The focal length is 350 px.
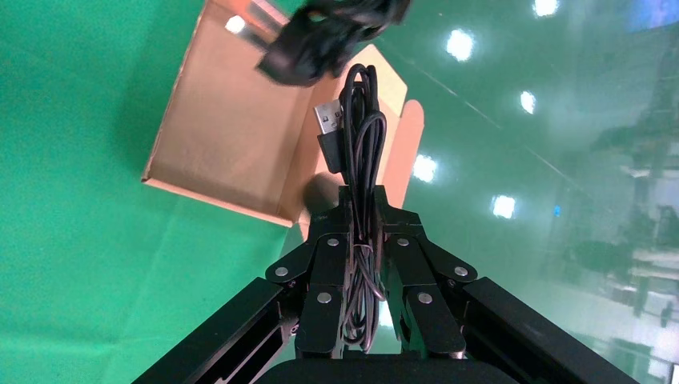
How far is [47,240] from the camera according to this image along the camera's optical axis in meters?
0.337

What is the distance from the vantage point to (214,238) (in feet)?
1.402

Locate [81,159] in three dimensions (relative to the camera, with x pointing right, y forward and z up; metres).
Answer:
(-0.262, 0.347, 0.037)

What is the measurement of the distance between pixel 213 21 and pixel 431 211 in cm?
46.4

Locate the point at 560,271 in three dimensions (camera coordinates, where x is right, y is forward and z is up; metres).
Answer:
(0.610, 0.969, -0.212)

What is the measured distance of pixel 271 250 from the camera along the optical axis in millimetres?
470

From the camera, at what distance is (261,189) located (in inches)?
17.59

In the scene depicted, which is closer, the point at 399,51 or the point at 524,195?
the point at 399,51

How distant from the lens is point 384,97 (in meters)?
0.520

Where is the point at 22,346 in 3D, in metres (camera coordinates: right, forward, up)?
(-0.306, 0.332, -0.144)

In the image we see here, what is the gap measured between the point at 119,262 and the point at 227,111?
8.06 inches

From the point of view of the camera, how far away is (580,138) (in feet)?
3.228

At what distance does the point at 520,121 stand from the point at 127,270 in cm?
81.4

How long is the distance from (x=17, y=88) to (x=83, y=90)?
0.049 metres

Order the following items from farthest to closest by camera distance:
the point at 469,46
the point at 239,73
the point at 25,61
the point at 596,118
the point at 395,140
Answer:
1. the point at 596,118
2. the point at 469,46
3. the point at 395,140
4. the point at 239,73
5. the point at 25,61

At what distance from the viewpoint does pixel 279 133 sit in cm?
45.7

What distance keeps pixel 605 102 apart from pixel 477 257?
0.746 m

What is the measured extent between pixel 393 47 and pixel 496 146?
336 mm

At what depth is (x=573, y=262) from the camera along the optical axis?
3.340 feet

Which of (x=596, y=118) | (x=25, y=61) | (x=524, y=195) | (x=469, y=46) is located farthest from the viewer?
(x=596, y=118)

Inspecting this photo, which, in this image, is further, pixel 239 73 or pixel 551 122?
pixel 551 122

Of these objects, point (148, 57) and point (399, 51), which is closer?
point (148, 57)

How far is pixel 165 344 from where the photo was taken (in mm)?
403
